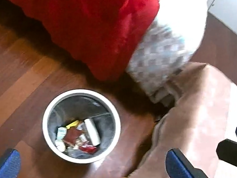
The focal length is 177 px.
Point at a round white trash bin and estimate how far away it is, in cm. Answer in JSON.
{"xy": [47, 130], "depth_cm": 53.1}
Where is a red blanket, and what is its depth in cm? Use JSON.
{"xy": [79, 12], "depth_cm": 70.4}
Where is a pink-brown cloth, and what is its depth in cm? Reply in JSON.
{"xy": [200, 121], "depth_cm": 44.3}
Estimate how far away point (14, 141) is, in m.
0.744
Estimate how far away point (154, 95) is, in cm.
87.9
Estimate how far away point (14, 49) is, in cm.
100.1
